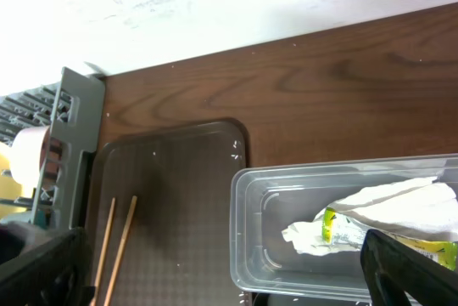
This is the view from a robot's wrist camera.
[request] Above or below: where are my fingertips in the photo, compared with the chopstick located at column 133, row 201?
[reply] Below
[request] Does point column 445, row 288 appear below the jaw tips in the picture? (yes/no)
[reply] Yes
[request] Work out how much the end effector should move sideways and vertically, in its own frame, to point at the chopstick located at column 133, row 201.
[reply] 157mm to the left, 206mm down
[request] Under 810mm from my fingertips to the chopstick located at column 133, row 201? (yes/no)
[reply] Yes
